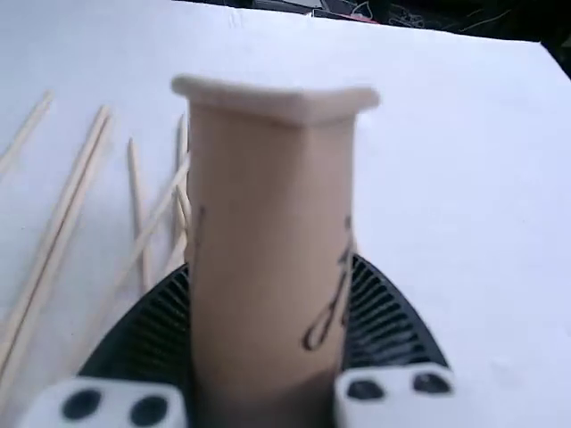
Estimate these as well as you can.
Operator: How far off is pixel column 492, row 237 from whoever took this picture? Answer in m.
Robot: around 0.297 metres
Operator: Tell me the distance from the viewpoint to pixel column 543, row 129. Answer in m.
Robot: around 0.401 metres
Operator: Estimate depth: pixel column 406, row 107. Answer in m.
Robot: around 0.384 metres
Operator: What's the camera's distance to pixel column 415, row 284? Answer in m.
Robot: around 0.260 metres
